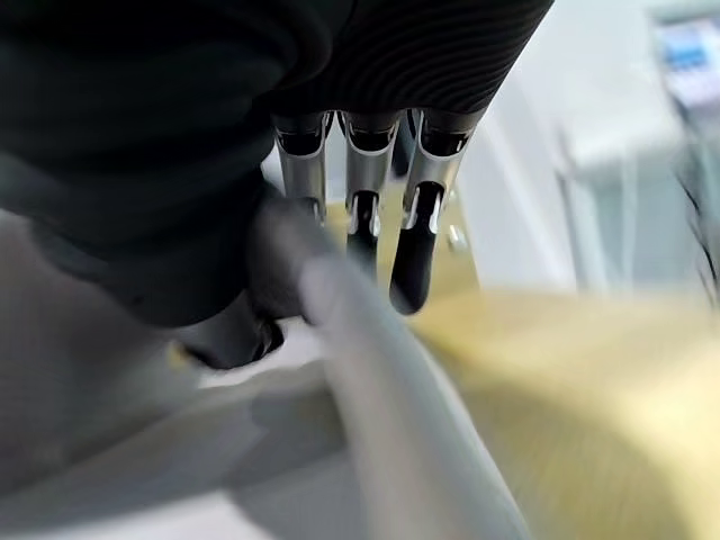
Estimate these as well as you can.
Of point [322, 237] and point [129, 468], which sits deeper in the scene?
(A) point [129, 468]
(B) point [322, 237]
A
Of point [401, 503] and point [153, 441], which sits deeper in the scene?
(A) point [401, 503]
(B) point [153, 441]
B
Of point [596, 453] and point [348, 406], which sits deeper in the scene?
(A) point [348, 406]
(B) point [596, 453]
B
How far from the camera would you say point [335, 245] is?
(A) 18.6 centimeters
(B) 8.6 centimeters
B
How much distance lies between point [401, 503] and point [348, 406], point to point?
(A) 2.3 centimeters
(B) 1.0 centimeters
A
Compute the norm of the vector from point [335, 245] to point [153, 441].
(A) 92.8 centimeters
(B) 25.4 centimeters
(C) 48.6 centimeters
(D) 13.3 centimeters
D
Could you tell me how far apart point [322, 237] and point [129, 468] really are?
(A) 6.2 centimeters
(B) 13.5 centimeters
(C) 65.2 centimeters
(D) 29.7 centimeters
B
